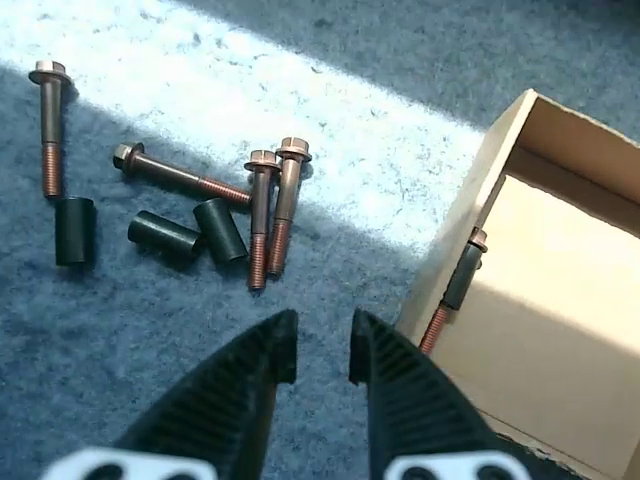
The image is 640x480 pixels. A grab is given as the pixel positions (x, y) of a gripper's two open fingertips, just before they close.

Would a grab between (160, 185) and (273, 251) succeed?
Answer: No

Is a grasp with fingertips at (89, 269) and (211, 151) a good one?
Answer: No

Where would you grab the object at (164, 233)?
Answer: [[216, 155], [216, 284]]

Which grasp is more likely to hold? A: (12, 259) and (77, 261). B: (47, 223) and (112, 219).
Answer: B

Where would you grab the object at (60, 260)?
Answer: [[42, 237], [117, 232]]

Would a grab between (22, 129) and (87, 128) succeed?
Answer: Yes

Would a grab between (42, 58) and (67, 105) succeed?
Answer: No

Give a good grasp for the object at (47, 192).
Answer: [[3, 114], [107, 125]]

